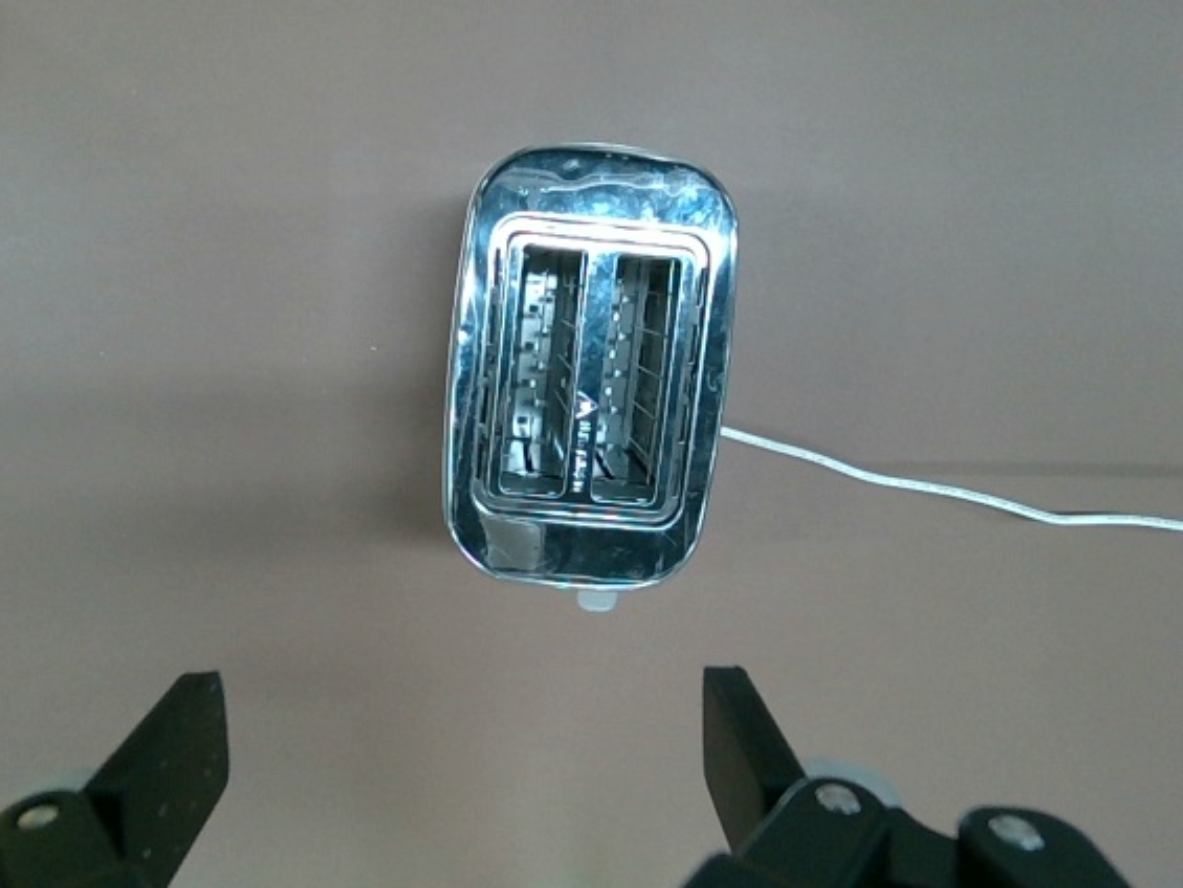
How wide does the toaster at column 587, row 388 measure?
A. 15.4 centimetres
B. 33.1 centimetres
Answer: A.
